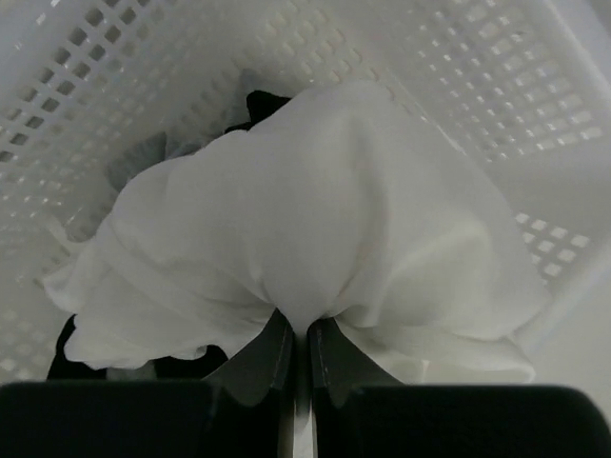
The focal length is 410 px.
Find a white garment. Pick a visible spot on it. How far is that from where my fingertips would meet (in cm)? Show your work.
Where the fingertips would meet: at (303, 306), depth ≈ 14.9 cm
White garment: at (341, 210), depth ≈ 13.8 cm
Ahead = object depth − fingertip depth = 13.8 − 14.9 = -1.1 cm
Right of the fingertips ≈ 1.3 cm
Down from the fingertips ≈ -3.4 cm
Straight-line distance = √(ahead² + right² + down²) = √((-1.1)² + 1.3² + (-3.4)²) = 3.8 cm
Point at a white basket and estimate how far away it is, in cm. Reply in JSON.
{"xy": [527, 83], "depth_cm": 21.4}
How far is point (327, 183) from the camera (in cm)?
13.9
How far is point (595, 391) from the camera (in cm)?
35.8
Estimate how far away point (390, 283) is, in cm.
13.5
